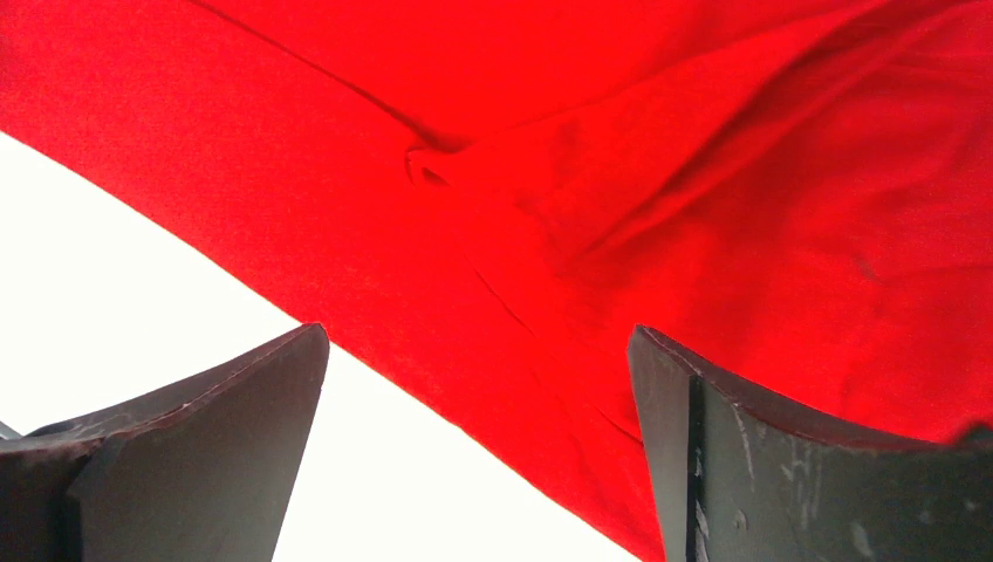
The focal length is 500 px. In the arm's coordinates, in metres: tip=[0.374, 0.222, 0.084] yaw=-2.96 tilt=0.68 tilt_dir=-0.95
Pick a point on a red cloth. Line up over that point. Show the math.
Red cloth: at (498, 178)
Where the gripper would land: (526, 284)
Gap right in the image ≈ -0.011 m
Gap up in the image ≈ 0.043 m
Image right, in the arm's axes = (cos(yaw), sin(yaw)) = (cos(-2.96), sin(-2.96)) = (-0.984, -0.181)
Image up, in the arm's axes = (-sin(yaw), cos(yaw)) = (0.181, -0.984)
Move = gap right × image right + gap up × image up = -0.011 × (-0.984, -0.181) + 0.043 × (0.181, -0.984) = (0.019, -0.040) m
New position = tip + move = (0.374, 0.222) + (0.019, -0.040) = (0.393, 0.182) m
Length of the move = √(0.019² + (-0.040)²) = 0.044 m
Lined up already (within 0.02 m)? 0.044 ≥ 0.02, so no
